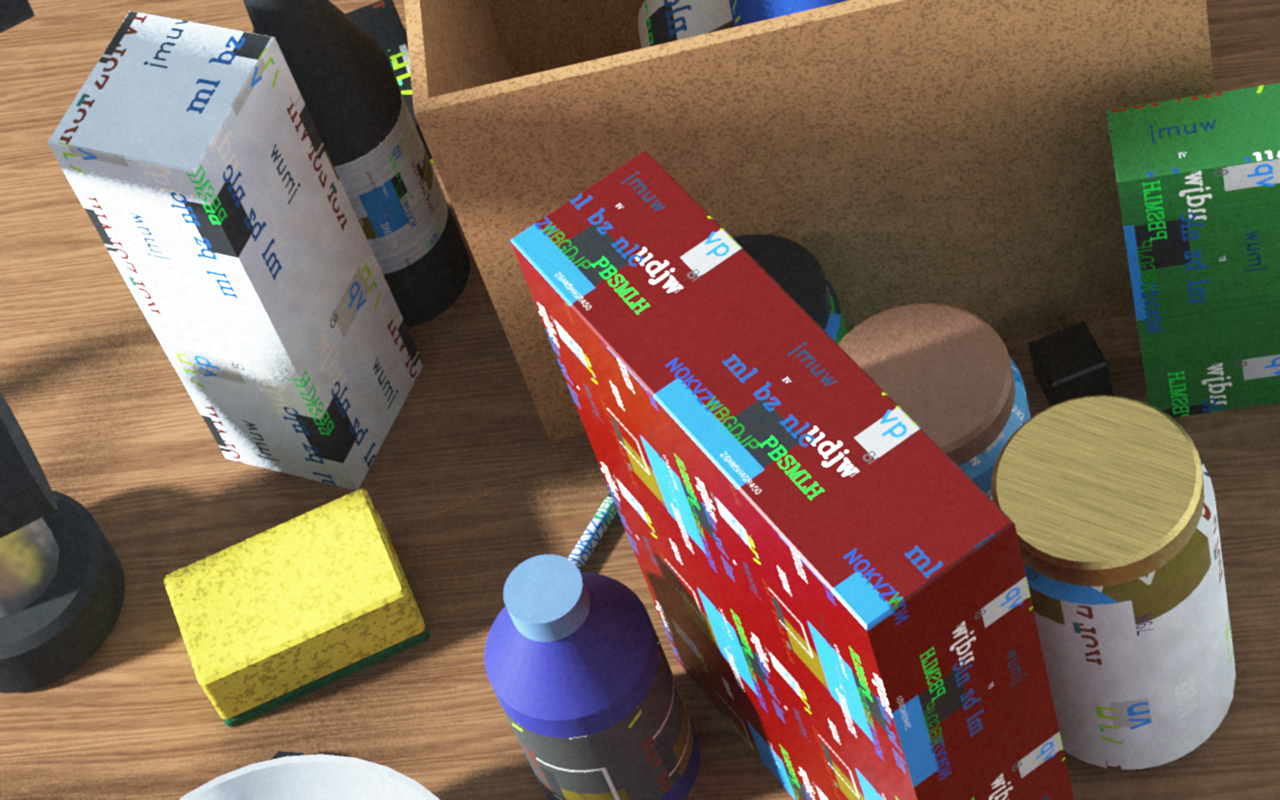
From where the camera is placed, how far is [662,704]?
1.191 m

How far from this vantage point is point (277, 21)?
1.267 metres

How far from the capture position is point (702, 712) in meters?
1.259

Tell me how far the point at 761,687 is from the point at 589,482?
21.7cm

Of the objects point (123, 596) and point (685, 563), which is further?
point (123, 596)

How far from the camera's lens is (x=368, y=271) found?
1.329 m

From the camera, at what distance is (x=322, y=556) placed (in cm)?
129.7

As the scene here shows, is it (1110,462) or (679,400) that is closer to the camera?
(679,400)

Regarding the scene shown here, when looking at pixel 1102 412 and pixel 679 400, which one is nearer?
pixel 679 400

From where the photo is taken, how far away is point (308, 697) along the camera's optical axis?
4.278ft

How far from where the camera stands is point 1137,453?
1.110m

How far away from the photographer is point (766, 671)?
111.5 centimetres

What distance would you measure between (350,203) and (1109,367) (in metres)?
0.326

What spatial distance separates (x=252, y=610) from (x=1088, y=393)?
0.358m

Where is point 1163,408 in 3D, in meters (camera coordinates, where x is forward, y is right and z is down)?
(1.286, 0.216, 0.004)

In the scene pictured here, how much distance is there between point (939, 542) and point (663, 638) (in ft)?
1.157

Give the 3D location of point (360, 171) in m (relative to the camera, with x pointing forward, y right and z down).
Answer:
(1.324, -0.119, -0.097)
